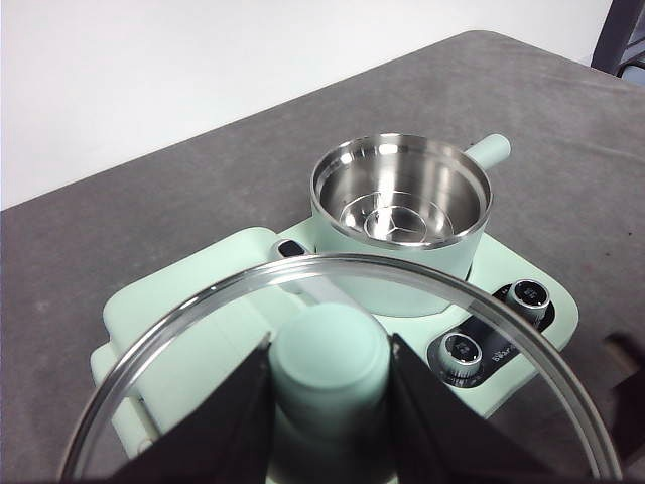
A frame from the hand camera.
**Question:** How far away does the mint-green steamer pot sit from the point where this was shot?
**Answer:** Its depth is about 44.4 cm.

